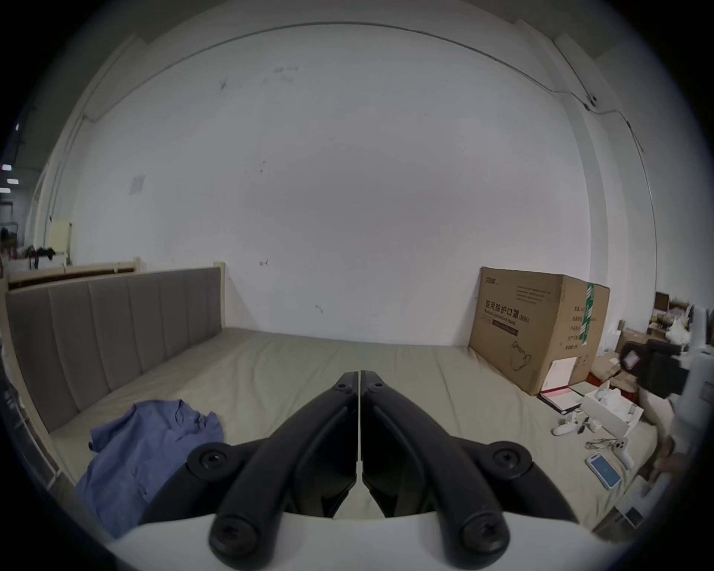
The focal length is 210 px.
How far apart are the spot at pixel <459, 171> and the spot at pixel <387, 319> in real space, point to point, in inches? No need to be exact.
about 39 in
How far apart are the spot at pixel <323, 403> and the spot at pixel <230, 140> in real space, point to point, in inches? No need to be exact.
about 62 in
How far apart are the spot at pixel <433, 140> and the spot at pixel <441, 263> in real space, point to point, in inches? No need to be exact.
about 30 in
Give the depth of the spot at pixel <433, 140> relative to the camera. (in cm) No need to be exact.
about 104 cm
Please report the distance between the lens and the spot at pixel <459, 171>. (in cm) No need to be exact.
about 106 cm
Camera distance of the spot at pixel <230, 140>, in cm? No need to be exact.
about 99 cm
